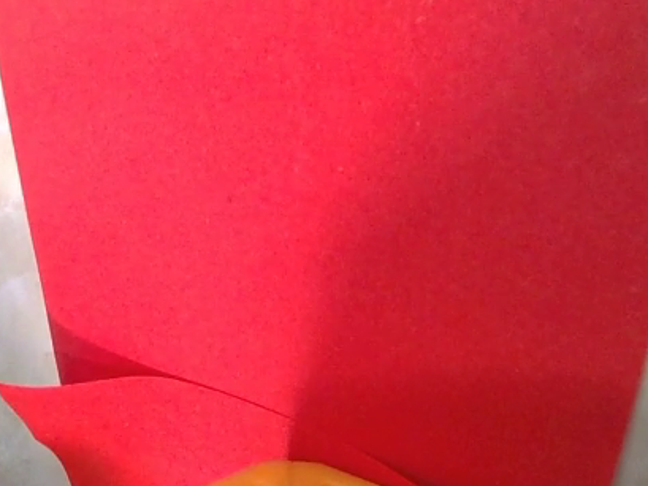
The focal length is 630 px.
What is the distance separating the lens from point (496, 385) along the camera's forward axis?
0.218 ft

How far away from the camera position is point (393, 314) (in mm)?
72

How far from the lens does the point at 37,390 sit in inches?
5.16

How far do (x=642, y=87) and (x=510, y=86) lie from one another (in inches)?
0.42

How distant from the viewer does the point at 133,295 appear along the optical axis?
100 millimetres

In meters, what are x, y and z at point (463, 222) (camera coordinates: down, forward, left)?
(-0.002, 0.064, -0.014)

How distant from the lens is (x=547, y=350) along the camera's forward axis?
6.2 centimetres

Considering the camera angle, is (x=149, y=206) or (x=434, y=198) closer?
(x=434, y=198)

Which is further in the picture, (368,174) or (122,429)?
(122,429)

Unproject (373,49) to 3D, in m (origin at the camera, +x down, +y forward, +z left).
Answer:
(-0.020, 0.064, -0.005)

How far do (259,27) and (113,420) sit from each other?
7.8 cm

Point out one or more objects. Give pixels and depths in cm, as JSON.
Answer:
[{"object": "flat sheet", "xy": [357, 155], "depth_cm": 6.9}]

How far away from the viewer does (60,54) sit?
0.309 ft

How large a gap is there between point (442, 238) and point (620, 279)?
0.017 m

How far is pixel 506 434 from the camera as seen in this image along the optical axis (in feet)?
0.221

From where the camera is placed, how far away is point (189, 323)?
93 mm

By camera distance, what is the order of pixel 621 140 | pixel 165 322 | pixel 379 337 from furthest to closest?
pixel 165 322 > pixel 379 337 > pixel 621 140

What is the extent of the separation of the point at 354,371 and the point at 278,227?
0.067ft
